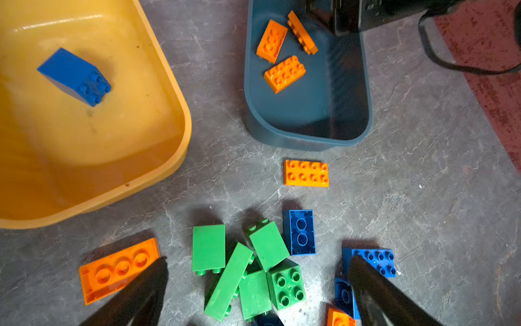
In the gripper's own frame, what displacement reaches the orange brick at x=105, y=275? Left by 5.7 inches; down by 3.2 inches; forward by 2.0 inches.
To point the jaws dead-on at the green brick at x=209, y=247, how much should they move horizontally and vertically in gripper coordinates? Left by 1.9 inches; down by 2.6 inches.
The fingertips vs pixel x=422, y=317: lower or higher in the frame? Higher.
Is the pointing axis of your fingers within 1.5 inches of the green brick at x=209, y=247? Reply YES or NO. NO.
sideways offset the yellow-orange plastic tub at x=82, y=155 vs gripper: Left by 7.4 inches.
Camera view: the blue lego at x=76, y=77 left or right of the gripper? Left.
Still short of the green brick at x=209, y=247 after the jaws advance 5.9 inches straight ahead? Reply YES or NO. NO.
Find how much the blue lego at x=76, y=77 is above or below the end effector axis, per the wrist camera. Up by 3.0 inches.
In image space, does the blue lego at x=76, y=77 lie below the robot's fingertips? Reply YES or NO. NO.
